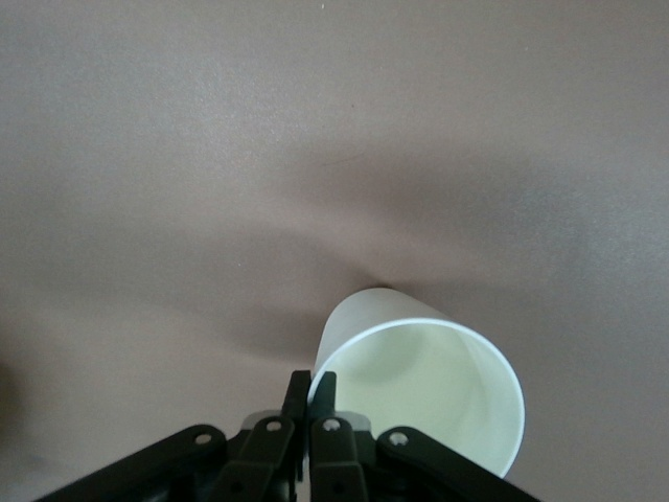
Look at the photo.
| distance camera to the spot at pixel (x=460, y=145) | 20.4cm. |
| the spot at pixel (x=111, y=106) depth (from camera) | 20.3cm. |
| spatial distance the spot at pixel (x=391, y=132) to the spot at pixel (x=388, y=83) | 2.3cm. |
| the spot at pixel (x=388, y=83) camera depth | 19.8cm. |
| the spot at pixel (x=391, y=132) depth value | 20.3cm. |
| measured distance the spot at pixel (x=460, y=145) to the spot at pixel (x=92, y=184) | 19.3cm. |
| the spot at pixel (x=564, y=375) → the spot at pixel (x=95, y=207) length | 27.8cm. |
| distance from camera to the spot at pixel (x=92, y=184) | 21.3cm. |
